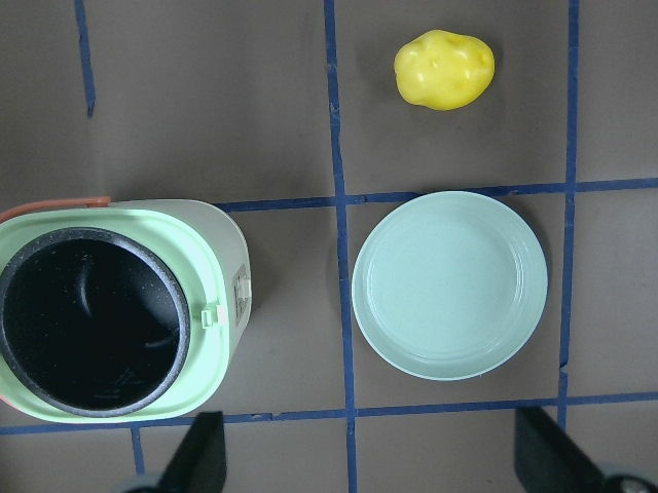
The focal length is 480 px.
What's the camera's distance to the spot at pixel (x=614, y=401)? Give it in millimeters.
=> The spot at pixel (x=614, y=401) sits about 534 mm away.
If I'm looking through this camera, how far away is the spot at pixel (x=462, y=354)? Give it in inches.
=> It's 20.1 in away.
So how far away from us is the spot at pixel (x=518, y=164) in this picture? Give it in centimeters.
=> The spot at pixel (x=518, y=164) sits about 48.8 cm away.
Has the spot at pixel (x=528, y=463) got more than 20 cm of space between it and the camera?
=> no
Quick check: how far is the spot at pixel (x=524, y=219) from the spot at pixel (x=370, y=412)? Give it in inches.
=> It comes to 10.7 in.
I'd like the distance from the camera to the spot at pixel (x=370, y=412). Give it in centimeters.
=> 53.7 cm from the camera.
